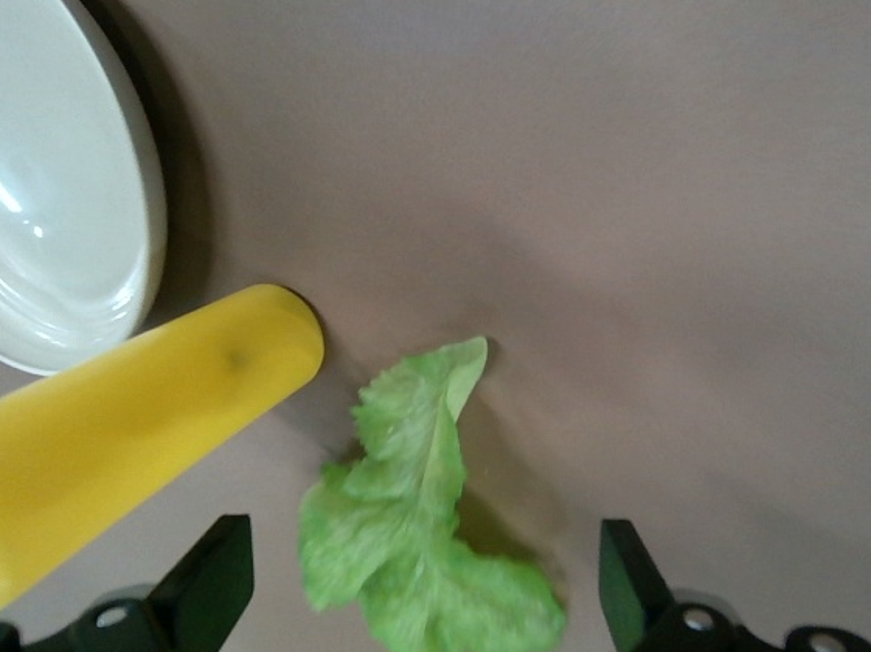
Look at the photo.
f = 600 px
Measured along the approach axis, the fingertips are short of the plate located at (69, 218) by 131 millimeters.
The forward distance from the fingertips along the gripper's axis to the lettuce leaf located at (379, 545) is 89 millimeters.
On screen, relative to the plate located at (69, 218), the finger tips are lower.
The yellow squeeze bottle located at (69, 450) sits 98 millimeters from the gripper's fingertips.
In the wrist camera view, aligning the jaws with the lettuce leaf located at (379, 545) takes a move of 28 millimeters left and 50 millimeters down.
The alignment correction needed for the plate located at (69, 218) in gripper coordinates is 178 millimeters left and 91 millimeters up.
